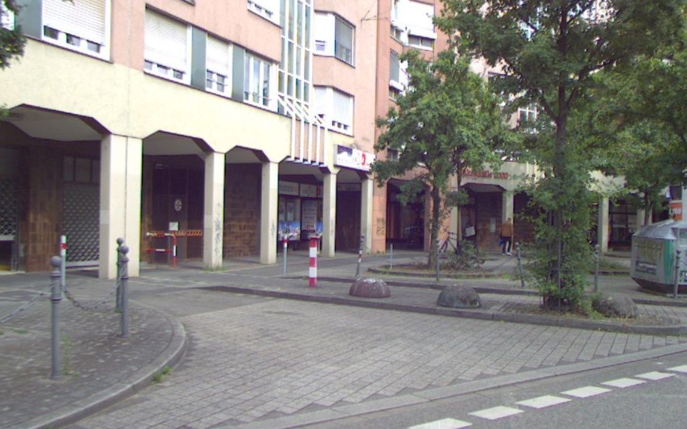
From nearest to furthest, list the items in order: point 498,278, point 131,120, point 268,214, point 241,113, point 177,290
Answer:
1. point 177,290
2. point 131,120
3. point 498,278
4. point 241,113
5. point 268,214

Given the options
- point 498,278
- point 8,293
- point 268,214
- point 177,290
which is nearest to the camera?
point 8,293

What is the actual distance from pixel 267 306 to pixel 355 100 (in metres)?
17.5

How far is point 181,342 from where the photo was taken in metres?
8.03

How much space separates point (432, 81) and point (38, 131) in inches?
432

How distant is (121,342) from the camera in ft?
25.4

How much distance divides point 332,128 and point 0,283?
48.5 ft

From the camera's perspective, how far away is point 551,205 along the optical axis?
38.7ft

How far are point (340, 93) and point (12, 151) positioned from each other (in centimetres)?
1365

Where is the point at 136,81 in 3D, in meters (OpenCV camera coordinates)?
(-4.83, -2.96, 16.29)

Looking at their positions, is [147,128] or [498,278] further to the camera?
[498,278]

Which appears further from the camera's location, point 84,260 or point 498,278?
point 84,260

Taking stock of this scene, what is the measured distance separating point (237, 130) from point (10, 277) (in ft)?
24.8

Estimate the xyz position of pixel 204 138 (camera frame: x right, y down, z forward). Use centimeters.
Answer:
(-373, -196, 1883)

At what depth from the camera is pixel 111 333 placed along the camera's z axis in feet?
26.9

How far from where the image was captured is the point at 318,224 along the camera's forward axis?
31012mm

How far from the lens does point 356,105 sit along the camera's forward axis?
28419 mm

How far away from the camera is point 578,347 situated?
938 centimetres

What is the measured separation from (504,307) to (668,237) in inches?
226

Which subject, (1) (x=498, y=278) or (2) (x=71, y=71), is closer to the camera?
(2) (x=71, y=71)

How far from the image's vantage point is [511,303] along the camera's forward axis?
41.8 ft

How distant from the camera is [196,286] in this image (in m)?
14.6

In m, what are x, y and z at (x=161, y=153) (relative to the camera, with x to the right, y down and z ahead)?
(-5.34, -1.72, 20.58)
